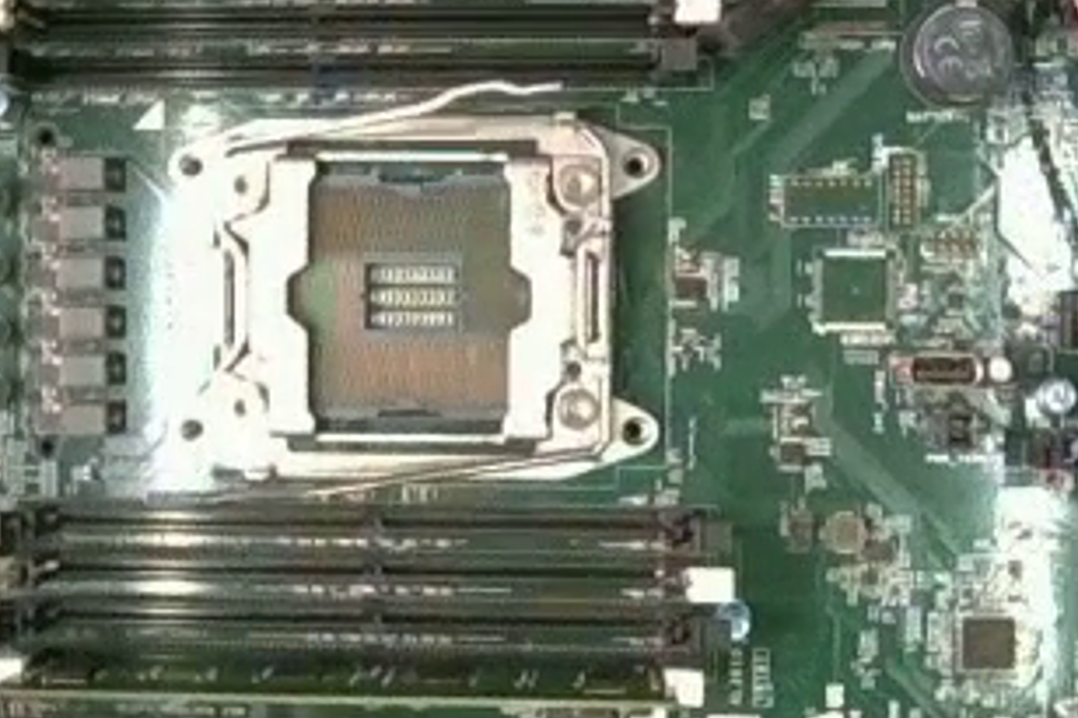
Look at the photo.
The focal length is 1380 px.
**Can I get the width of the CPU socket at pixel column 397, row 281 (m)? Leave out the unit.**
0.093

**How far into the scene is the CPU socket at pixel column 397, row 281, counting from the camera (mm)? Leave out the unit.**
291

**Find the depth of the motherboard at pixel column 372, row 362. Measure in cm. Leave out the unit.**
29.2

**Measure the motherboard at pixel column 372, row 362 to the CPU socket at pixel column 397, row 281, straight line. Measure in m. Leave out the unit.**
0.018

